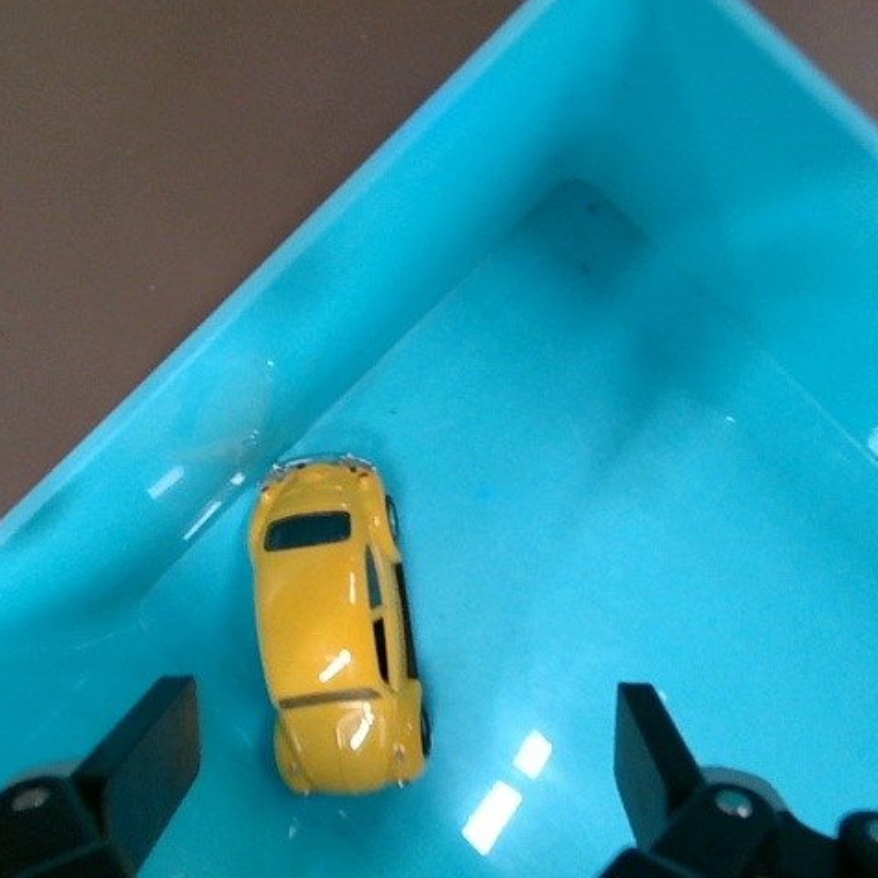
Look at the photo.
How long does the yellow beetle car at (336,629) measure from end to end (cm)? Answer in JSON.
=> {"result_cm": 10.3}
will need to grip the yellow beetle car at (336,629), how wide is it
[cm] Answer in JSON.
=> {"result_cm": 4.8}
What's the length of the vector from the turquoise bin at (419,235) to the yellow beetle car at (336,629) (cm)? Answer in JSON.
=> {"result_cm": 11.2}
